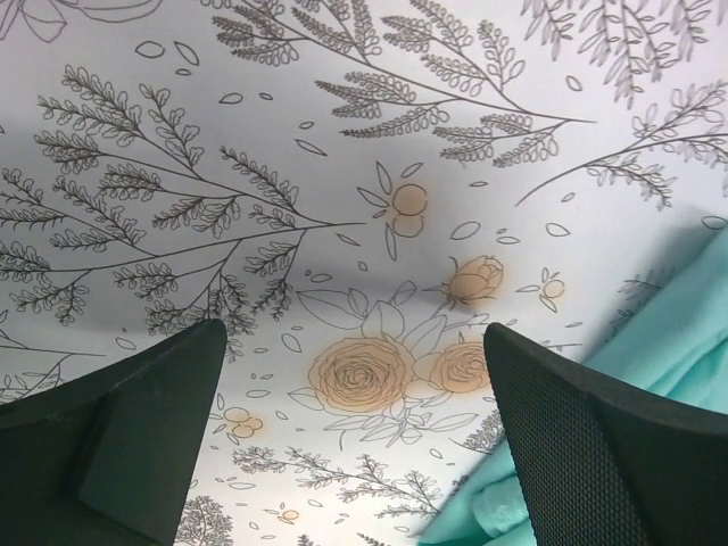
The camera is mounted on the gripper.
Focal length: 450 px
Input: Point x=462, y=524 is how far from the camera? Tell me briefly.
Output: Around 8.7 inches.
Input: Given point x=66, y=211 and point x=666, y=481, return the one closer to the camera. Tell me briefly.
Output: Point x=666, y=481 is closest.
Input: Now find how far point x=231, y=108 is from point x=702, y=419. Tell me briefly.
Output: About 4.7 inches, straight-line.
Input: Check whether the distance from the camera to point x=379, y=523 exceeds 20 inches.
Output: No.
Input: Compare the depth of point x=702, y=419 and point x=545, y=334; which is closer to the camera? Tell me briefly.
Output: Point x=702, y=419 is in front.
Input: is the camera less than 3.1 inches away from point x=231, y=108
Output: No.
Input: Kindly provide the distance between point x=666, y=481 and point x=66, y=211. Tell me briefly.
Output: I get 5.9 inches.
